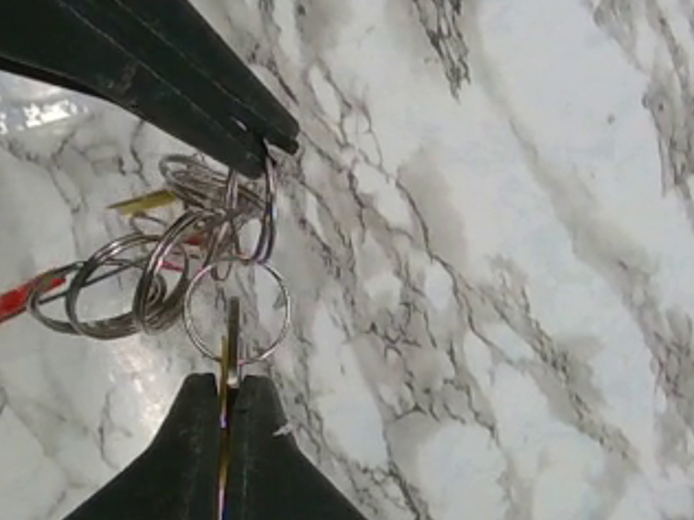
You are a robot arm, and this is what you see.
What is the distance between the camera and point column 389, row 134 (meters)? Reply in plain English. Along the camera's viewing axis, point column 389, row 134 is 0.369 meters out.
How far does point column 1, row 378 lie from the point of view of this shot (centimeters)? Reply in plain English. Point column 1, row 378 is at a depth of 31.0 centimeters.
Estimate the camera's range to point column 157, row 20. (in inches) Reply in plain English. Along the camera's viewing axis, point column 157, row 20 is 4.4 inches out.
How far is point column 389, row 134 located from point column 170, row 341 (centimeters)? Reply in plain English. Going straight from point column 389, row 134 to point column 170, row 341 covers 12.6 centimeters.
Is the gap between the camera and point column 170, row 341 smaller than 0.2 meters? no
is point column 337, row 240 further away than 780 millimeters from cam no
